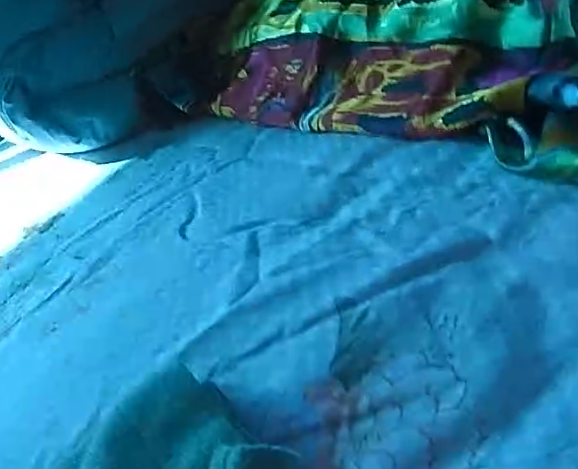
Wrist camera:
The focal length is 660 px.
> Which is closest to the camera between the surface at (x=215, y=80) and the surface at (x=339, y=126)?
surface at (x=339, y=126)
> How far away from the viewer does the surface at (x=125, y=250) sit (cm)? Digits only.
43.6
> Camera-wise, the surface at (x=313, y=100) or the surface at (x=485, y=367), which is closer?
surface at (x=485, y=367)
